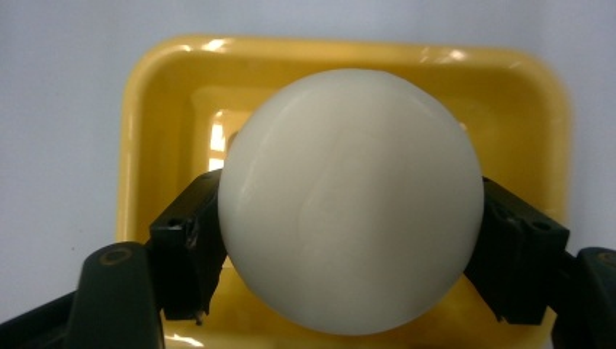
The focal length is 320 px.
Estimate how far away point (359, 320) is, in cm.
6.5
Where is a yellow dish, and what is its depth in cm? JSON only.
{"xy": [204, 77], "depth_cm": 10.3}
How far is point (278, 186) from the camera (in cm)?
6.4
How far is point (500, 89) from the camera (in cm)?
9.6
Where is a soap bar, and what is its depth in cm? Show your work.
Location: (352, 189)
Opposite edges: (272, 308), (430, 96)
Size in pixels = sqrt((430 - 272)^2 + (308 - 96)^2) = 264 px
True size: about 5.5 cm
Depth = focal length * true size / size in pixels = 320 * 5.5 / 264 = 6.7 cm
